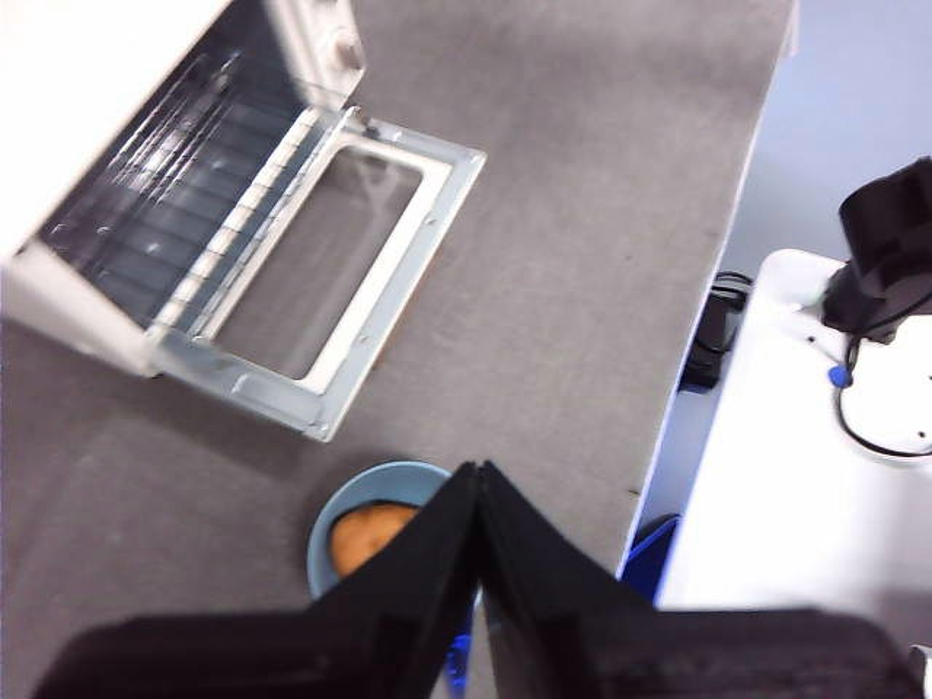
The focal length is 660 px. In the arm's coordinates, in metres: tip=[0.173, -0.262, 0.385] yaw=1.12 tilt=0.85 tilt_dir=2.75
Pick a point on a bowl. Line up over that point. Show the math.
Bowl: at (396, 481)
Where the gripper would land: (523, 653)
Offset right in the picture ≈ -0.084 m
Offset up in the picture ≈ 0.108 m
Picture right, in the arm's axes = (cos(yaw), sin(yaw)) = (cos(1.12), sin(1.12)) = (0.436, 0.900)
Picture up, in the arm's axes = (-sin(yaw), cos(yaw)) = (-0.900, 0.436)
Move = offset right * picture right + offset up * picture up = -0.084 * (0.436, 0.900) + 0.108 * (-0.900, 0.436) = (-0.134, -0.029) m
Target = tip + move = (0.173, -0.262) + (-0.134, -0.029) = (0.039, -0.291) m
Length of the move = sqrt((-0.134)^2 + (-0.029)^2) = 0.137 m
Lined up already (within 0.02 m)? 0.137 >= 0.02, so no
